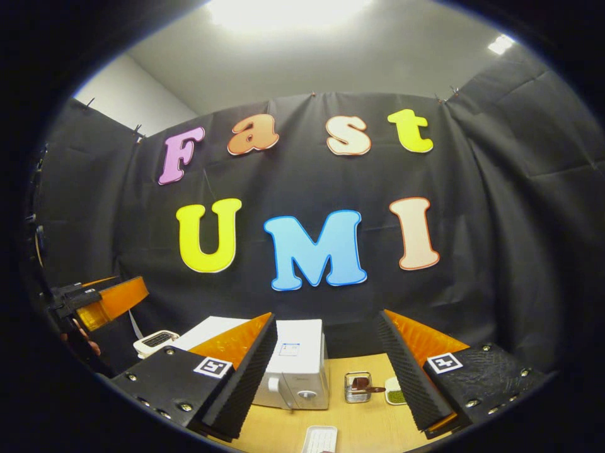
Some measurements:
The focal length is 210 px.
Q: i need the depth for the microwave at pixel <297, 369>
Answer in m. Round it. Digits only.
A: 0.32
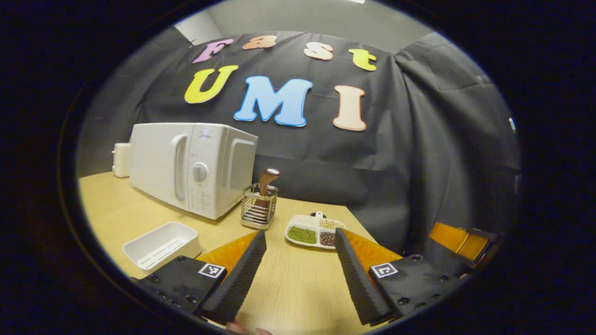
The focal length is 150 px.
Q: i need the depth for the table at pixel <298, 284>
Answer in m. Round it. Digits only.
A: 0.18
